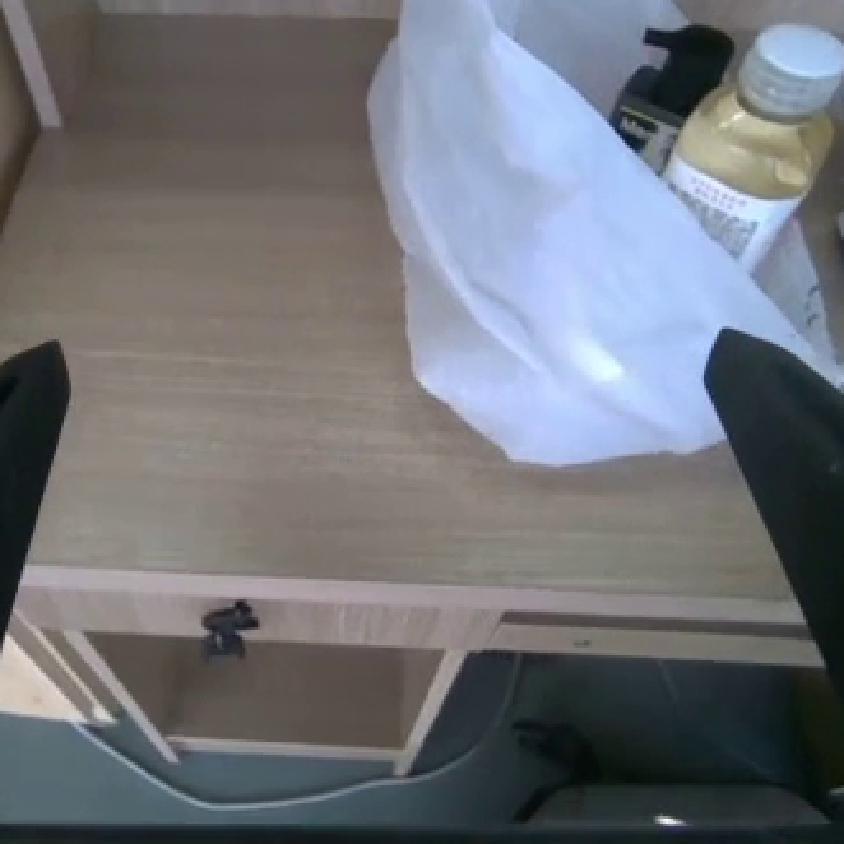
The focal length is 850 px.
(1) Is the white cap small enough across to fit a 2 centimeters opening?
Solution: No.
(2) Seen from the camera, which is farther off, the white cap or the small dark latch?
Solution: The small dark latch.
(3) Can I get the width of the bottle at (756, 138)?
Solution: 5.8 centimeters.
(4) The small dark latch at (235, 618) from the white cap at (796, 65), distance?
Solution: 37.1 centimeters.
